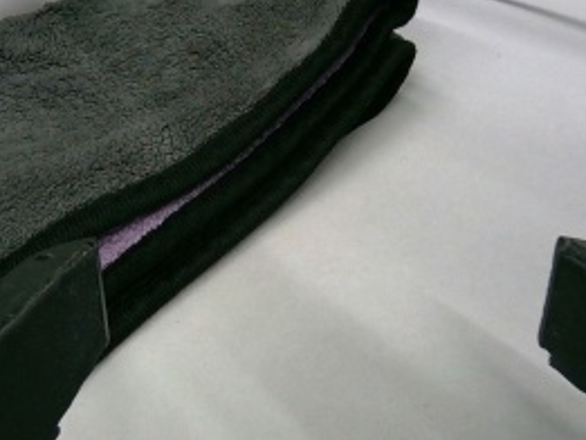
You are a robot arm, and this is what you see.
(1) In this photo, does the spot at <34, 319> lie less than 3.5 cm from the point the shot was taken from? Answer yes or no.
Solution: No
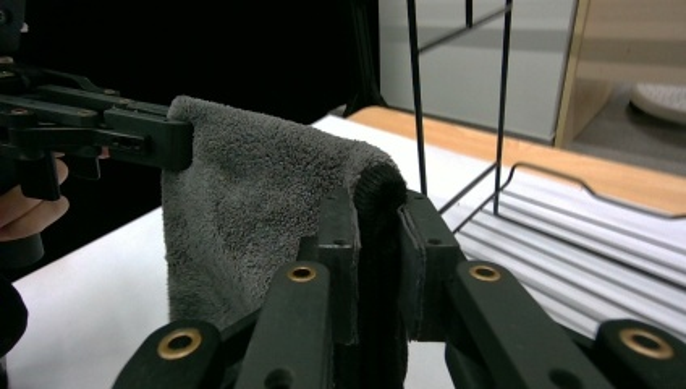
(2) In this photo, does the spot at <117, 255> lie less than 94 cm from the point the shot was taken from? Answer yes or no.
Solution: Yes
